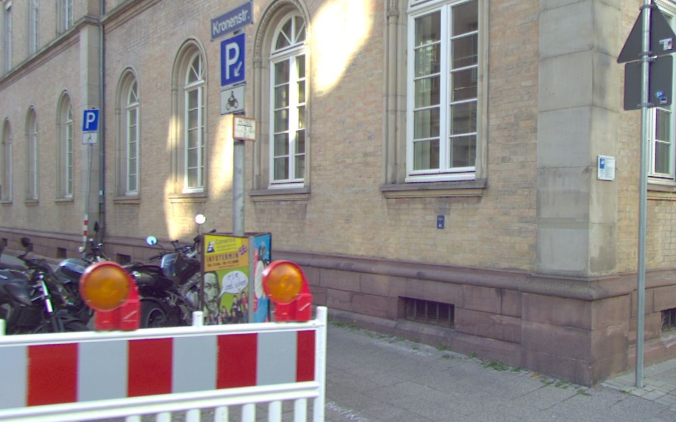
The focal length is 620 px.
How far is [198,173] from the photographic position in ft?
38.7

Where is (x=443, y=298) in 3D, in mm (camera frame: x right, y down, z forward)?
(1168, 932, 6828)

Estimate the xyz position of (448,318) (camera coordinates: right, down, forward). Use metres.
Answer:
(1.27, 1.18, 7.08)

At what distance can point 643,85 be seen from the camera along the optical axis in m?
5.54

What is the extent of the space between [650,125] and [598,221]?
1508 mm

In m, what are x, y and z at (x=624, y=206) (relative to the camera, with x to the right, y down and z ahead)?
(2.79, -0.04, 6.06)

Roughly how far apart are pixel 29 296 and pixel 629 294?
5.58 m

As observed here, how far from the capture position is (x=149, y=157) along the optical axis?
13005 millimetres

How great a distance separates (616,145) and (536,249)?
3.89 feet

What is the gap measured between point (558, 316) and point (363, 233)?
2950 mm

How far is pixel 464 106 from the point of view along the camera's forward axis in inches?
321

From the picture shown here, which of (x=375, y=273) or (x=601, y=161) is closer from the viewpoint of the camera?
(x=601, y=161)

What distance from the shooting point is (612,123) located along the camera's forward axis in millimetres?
5737

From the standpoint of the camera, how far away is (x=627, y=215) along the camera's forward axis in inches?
240

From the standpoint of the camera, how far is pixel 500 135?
6364 millimetres

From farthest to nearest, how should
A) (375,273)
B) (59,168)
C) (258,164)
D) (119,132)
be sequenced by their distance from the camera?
(59,168), (119,132), (258,164), (375,273)

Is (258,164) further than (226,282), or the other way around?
(258,164)

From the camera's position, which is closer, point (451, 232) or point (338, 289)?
point (451, 232)

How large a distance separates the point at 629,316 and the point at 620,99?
1.96 m

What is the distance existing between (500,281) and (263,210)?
4.50m

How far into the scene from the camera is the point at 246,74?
565cm

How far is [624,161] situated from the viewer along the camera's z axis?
239 inches

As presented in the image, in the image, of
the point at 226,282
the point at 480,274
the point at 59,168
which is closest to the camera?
the point at 226,282
